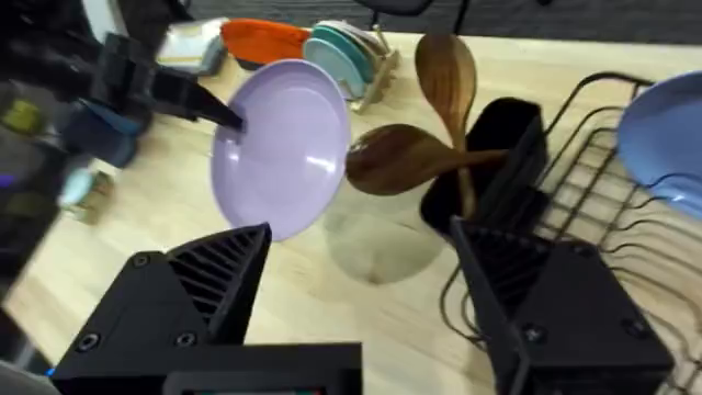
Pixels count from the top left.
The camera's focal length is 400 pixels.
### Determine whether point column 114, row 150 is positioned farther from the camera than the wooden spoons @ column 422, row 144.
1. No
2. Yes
2.

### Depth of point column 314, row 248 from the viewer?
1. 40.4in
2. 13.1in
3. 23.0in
3.

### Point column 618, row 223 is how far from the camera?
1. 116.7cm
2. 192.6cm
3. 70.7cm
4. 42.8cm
4.

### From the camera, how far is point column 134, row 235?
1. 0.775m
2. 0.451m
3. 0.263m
1.

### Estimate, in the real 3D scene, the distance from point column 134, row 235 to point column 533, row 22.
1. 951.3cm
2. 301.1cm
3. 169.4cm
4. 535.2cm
3.

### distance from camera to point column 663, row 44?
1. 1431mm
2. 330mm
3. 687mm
1.

